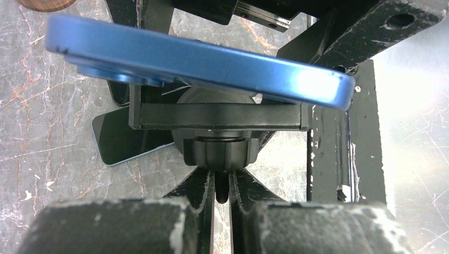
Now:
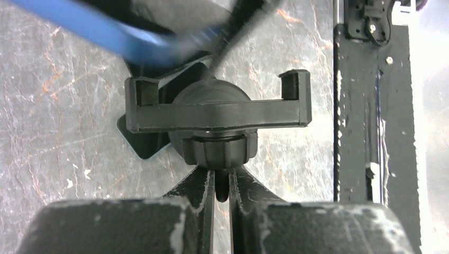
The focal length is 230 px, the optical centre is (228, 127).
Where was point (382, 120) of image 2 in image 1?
[352, 144]
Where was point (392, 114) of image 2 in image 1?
[361, 138]
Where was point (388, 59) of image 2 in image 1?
[357, 87]
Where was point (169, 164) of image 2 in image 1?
[140, 179]
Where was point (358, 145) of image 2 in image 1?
[330, 167]
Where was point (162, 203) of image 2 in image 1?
on the gripper
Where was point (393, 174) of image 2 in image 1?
[363, 197]
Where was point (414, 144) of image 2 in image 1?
[382, 168]
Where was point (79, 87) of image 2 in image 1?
[53, 95]
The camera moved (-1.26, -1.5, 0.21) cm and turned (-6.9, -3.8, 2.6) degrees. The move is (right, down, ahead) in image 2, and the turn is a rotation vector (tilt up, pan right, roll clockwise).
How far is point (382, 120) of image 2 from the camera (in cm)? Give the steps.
Same point in image 1: (352, 144)
Lens distortion: small
With the camera's turn undone = (352, 144) rotated by (6.9, 3.8, -2.6) degrees = (372, 110)
Disparity in x = 372 - 382 = -10 px
Pixels from centre = 372 - 228 = 144 px
Depth = (focal length × move right - pixels from centre × move ahead) / disparity = (230 × (-1.26) - 144 × 0.21) / (-10) = (-289.8 - 30.24) / (-10) = -320.04 / (-10) = 32.0 cm
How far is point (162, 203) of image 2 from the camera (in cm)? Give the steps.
Same point in image 1: it moves with the camera, so can't triangulate
Depth ≈ 3.5 cm
